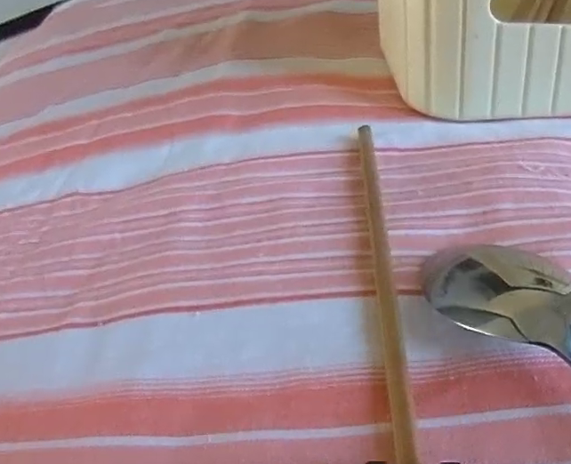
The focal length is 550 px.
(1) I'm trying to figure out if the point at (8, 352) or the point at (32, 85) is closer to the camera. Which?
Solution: The point at (8, 352)
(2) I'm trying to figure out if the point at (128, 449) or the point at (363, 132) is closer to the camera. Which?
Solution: The point at (128, 449)
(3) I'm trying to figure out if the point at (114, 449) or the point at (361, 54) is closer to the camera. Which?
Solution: The point at (114, 449)
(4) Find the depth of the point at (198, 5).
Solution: 18.0 inches
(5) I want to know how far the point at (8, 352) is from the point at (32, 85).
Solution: 11.1 inches
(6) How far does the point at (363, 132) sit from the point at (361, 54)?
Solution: 3.8 inches
